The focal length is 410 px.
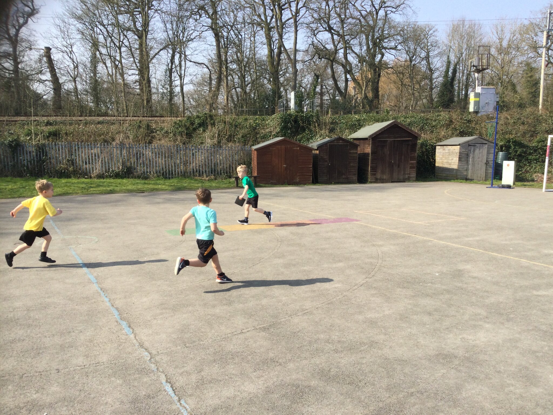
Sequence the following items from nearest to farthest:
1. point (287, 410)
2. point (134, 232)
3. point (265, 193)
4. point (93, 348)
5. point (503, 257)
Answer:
point (287, 410) < point (93, 348) < point (503, 257) < point (134, 232) < point (265, 193)

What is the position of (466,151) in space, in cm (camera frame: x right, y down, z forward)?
(1172, -341, 2517)

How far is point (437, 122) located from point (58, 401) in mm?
32197

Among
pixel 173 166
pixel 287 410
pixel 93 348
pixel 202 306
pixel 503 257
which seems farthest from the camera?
pixel 173 166

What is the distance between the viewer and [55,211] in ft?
21.4

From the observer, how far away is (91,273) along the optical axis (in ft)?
20.9

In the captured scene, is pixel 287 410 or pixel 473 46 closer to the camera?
pixel 287 410

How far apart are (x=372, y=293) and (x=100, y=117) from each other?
978 inches

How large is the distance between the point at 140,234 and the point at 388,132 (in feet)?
61.0

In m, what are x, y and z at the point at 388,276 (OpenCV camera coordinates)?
(1.74, 1.07, 6.38)

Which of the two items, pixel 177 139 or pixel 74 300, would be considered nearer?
pixel 74 300

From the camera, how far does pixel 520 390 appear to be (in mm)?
3367

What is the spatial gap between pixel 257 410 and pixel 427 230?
7840 millimetres

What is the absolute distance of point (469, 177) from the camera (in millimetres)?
25234

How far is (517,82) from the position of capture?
41.0 metres

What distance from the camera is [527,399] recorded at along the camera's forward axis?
10.6 feet

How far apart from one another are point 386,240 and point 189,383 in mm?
6278

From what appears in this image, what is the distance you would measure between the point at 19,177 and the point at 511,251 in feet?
73.2

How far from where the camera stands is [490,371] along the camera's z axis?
365 cm

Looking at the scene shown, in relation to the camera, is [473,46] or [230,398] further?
[473,46]

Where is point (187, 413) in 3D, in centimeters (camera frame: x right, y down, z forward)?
(-65, 150, 298)

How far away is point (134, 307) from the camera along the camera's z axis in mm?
5039

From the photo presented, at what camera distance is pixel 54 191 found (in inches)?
679
